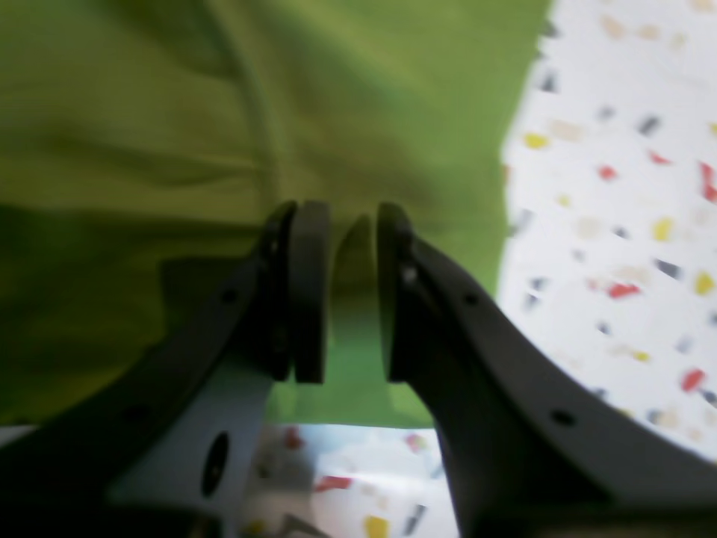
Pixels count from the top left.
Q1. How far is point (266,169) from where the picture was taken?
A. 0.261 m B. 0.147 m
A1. B. 0.147 m

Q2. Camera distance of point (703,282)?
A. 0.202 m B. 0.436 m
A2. A. 0.202 m

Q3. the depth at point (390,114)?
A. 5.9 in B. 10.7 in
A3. A. 5.9 in

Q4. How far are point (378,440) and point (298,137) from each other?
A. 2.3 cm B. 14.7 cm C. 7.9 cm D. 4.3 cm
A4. B. 14.7 cm

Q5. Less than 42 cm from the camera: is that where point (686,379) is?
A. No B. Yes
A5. B. Yes

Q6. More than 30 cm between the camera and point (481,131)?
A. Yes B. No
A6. B. No

